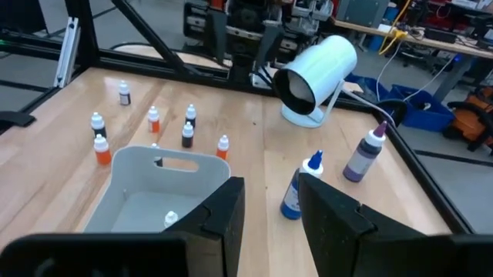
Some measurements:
If the tiny orange bottle at pixel (102, 147) were slid straight toward the small bottle at pixel (368, 148), would it move right or left across the image? Right.
On which side of the white cap at pixel (223, 145), right or left as the camera sees it, should a brace go so it doesn't tip when the gripper pushes it sideways? Left.
With pixel x growing to the right, is the x of the tiny orange bottle at pixel (102, 147) minus the x of the white cap at pixel (223, 145) negative or positive? Negative.
